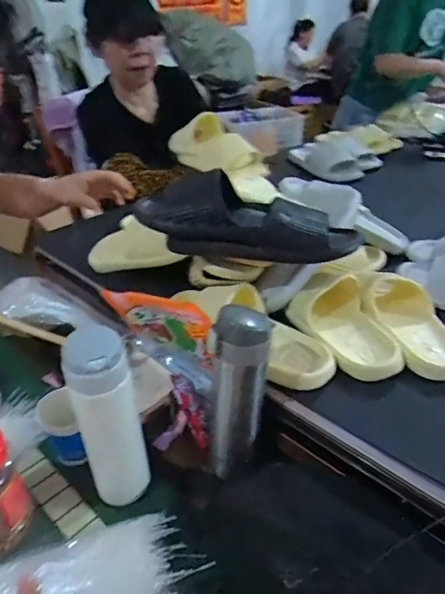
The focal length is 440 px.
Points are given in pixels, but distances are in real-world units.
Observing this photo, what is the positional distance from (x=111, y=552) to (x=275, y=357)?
28.6cm

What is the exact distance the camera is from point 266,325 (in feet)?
1.604

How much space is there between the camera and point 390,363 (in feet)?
1.883

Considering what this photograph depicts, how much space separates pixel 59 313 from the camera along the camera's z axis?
0.875 meters

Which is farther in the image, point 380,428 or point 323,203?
point 323,203

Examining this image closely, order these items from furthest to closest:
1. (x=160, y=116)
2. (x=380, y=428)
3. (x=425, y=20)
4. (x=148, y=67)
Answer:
(x=425, y=20) > (x=160, y=116) > (x=148, y=67) > (x=380, y=428)

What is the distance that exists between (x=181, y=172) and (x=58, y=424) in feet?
2.414

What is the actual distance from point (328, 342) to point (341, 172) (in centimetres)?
80.0

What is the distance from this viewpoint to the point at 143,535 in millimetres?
472

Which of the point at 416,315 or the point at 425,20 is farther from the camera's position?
the point at 425,20

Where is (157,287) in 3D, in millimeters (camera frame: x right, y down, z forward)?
(-116, -17, 799)

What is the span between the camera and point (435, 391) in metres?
0.552

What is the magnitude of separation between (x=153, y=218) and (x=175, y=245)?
0.051 metres

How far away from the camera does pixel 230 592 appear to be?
0.445 m

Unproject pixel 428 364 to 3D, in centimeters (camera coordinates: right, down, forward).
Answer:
(26.1, 8.5, 56.4)

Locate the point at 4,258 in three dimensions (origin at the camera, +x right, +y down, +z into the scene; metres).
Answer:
(-1.242, -0.221, 2.532)

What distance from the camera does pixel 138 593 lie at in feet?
1.407

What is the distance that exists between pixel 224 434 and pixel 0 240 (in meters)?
2.261

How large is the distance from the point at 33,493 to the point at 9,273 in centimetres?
228.1

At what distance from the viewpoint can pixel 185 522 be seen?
0.527 m

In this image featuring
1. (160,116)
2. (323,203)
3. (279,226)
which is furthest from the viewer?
(160,116)

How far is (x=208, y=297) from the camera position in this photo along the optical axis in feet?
2.136

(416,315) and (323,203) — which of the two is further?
(323,203)
